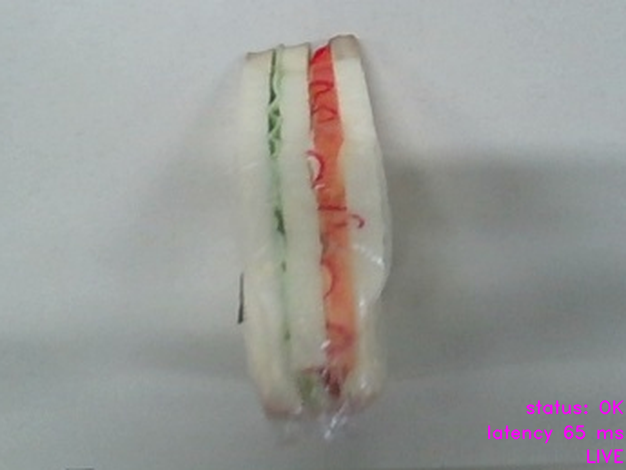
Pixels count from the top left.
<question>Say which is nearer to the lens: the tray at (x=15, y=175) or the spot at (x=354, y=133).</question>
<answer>The spot at (x=354, y=133).</answer>
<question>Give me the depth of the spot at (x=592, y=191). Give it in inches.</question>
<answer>It's about 11.9 inches away.</answer>
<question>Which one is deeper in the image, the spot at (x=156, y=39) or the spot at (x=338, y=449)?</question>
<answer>The spot at (x=338, y=449) is further.</answer>
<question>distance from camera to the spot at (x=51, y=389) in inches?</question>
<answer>Close to 13.2 inches.</answer>
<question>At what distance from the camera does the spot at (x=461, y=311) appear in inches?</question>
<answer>The camera is 12.6 inches from the spot at (x=461, y=311).</answer>
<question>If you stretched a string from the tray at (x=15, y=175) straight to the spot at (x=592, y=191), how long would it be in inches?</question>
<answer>Approximately 9.8 inches.</answer>
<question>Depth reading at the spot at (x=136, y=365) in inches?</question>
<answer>About 13.0 inches.</answer>
